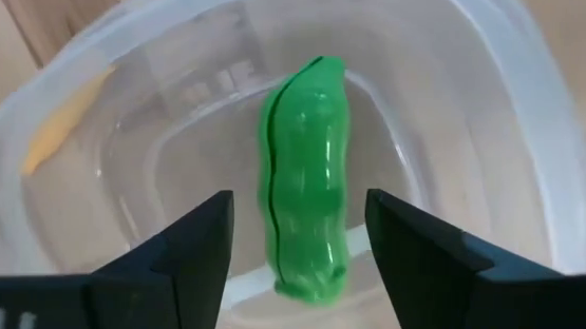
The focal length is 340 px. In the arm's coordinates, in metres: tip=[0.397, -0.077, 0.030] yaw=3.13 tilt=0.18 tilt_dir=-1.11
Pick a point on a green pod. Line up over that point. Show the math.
Green pod: pixel (304, 192)
Where the gripper would land: (303, 204)
Gap right in the image ≈ 0.000 m
Gap up in the image ≈ 0.004 m
Image right, in the arm's axes = (cos(yaw), sin(yaw)) = (cos(3.13), sin(3.13)) = (-1.000, 0.012)
Image up, in the arm's axes = (-sin(yaw), cos(yaw)) = (-0.012, -1.000)
Move = gap right · image right + gap up · image up = 0.000 · (-1.000, 0.012) + 0.004 · (-0.012, -1.000) = (0.000, -0.004) m
New position = tip + move = (0.397, -0.077) + (0.000, -0.004) = (0.397, -0.081) m
Distance to move = √(0.000² + (-0.004)²) = 0.004 m
Lined up already (within 0.02 m)? 0.004 < 0.02, so yes
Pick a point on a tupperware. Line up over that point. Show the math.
Tupperware: pixel (476, 80)
Where the gripper would land: (303, 204)
Gap right in the image ≈ 0.065 m
Gap up in the image ≈ 0.039 m
Image right, in the arm's axes = (cos(yaw), sin(yaw)) = (cos(3.13), sin(3.13)) = (-1.000, 0.012)
Image up, in the arm's axes = (-sin(yaw), cos(yaw)) = (-0.012, -1.000)
Move = gap right · image right + gap up · image up = 0.065 · (-1.000, 0.012) + 0.039 · (-0.012, -1.000) = (-0.065, -0.038) m
New position = tip + move = (0.397, -0.077) + (-0.065, -0.038) = (0.332, -0.115) m
Distance to move = √((-0.065)² + (-0.038)²) = 0.075 m
Lined up already (within 0.02 m)? 0.075 ≥ 0.02, so no
